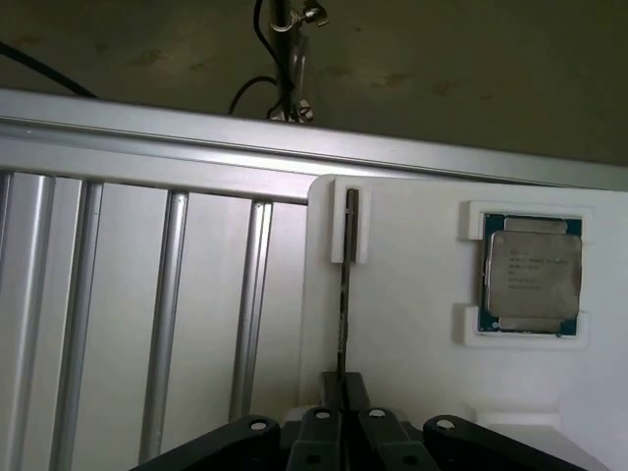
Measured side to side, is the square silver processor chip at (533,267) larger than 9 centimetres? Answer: No.
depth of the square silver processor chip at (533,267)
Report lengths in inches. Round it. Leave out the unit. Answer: 6
